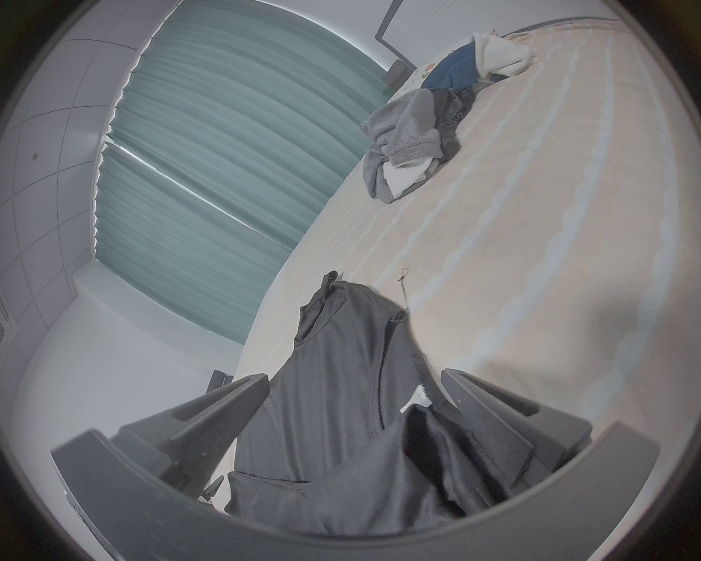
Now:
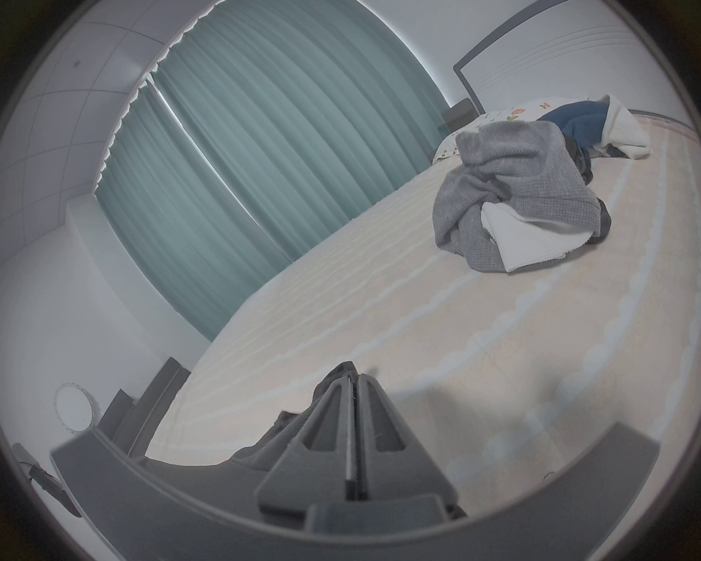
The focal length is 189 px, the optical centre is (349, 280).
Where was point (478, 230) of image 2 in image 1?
[381, 181]
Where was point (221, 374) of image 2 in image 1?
[263, 342]
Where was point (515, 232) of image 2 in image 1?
[394, 175]
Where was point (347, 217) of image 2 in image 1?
[326, 197]
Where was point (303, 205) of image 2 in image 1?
[287, 200]
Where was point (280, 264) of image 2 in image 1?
[282, 256]
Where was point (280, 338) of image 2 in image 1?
[296, 293]
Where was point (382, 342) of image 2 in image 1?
[346, 259]
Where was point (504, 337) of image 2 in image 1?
[391, 229]
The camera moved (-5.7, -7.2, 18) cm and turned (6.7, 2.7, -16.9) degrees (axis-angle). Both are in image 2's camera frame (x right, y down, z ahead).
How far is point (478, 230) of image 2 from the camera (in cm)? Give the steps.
In image 1: (381, 181)
Lens distortion: too large to triangulate
Depth by eye ≈ 19.4 cm
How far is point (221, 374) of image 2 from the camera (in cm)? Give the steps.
In image 1: (263, 342)
Lens distortion: too large to triangulate
Depth by eye ≈ 45.1 cm
